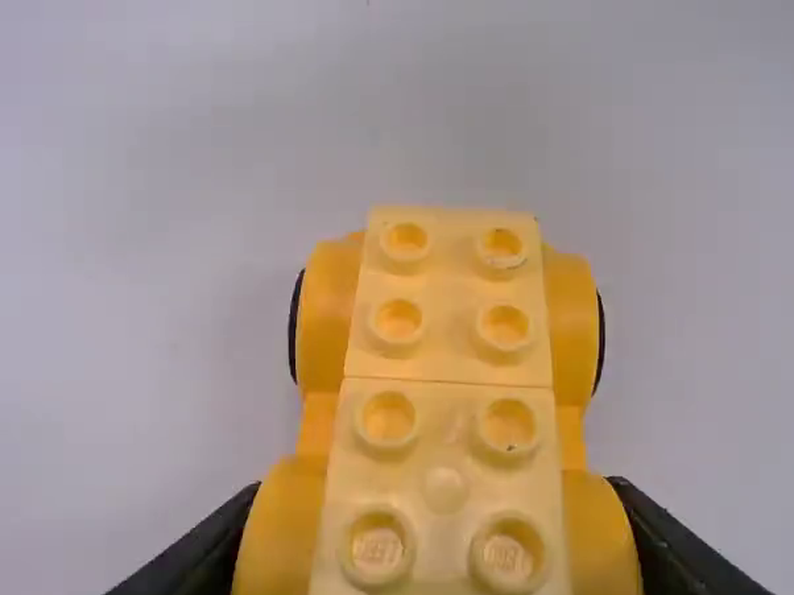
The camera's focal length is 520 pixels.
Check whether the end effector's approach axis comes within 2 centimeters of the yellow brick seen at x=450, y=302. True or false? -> false
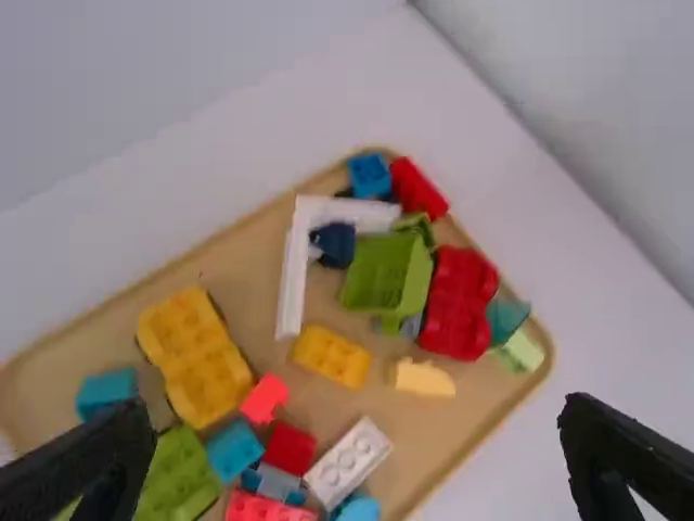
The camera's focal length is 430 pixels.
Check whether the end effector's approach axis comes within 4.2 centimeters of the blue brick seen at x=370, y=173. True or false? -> true
